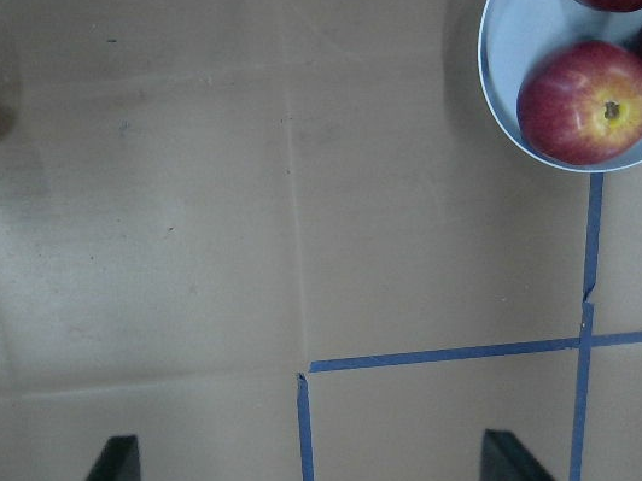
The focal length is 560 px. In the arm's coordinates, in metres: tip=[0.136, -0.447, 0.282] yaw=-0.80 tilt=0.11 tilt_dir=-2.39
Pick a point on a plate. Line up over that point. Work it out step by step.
Plate: pixel (532, 18)
Going straight down, the gripper lands at: (282, 244)
Error right in the picture ≈ 0.177 m
Error up in the picture ≈ 0.162 m
Picture right, in the arm's axes = (cos(yaw), sin(yaw)) = (cos(-0.80), sin(-0.80)) = (0.697, -0.717)
Picture up, in the arm's axes = (-sin(yaw), cos(yaw)) = (0.717, 0.697)
Move = error right · picture right + error up · picture up = 0.177 · (0.697, -0.717) + 0.162 · (0.717, 0.697) = (0.240, -0.014) m
Goal = tip + move = (0.136, -0.447) + (0.240, -0.014) = (0.376, -0.461) m
Length of the move = √(0.240² + (-0.014)²) = 0.240 m
Already lined up (within 0.02 m)? 0.240 ≥ 0.02, so no
